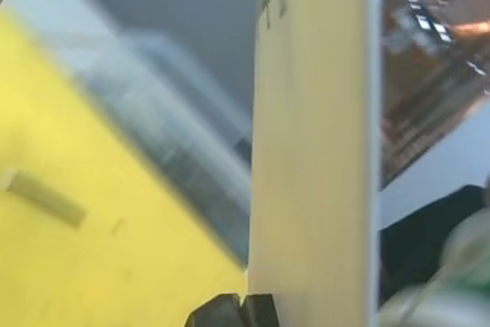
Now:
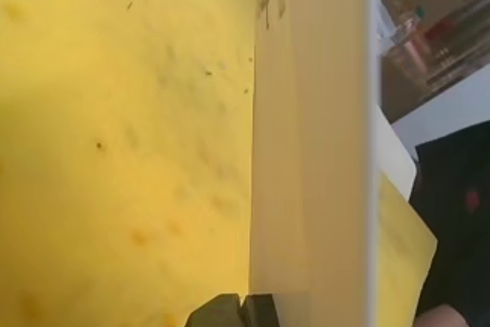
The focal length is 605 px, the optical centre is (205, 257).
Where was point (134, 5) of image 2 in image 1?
[51, 304]
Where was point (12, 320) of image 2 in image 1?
out of view
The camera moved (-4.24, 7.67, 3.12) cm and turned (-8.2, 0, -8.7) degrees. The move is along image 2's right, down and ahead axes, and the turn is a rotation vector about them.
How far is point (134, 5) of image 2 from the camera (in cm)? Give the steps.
Match in image 1: (51, 304)
Lens distortion: small
With the camera's turn undone = (51, 304) rotated by (8.2, 0, 8.7) degrees = (52, 194)
Disparity in y = 194 - 5 = 189 px
Pixels from centre = 194 - 257 = -63 px
Depth = (focal length · move down - pixels from centre · move ahead) / disparity = (605 · 7.67 - (-63) · 3.12) / 189 = (4640.35 - (-196.56)) / 189 = 4836.91 / 189 = 25.6 cm
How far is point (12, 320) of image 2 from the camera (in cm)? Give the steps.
Match in image 1: out of view, so can't triangulate
Estimated depth ≈ 13.0 cm
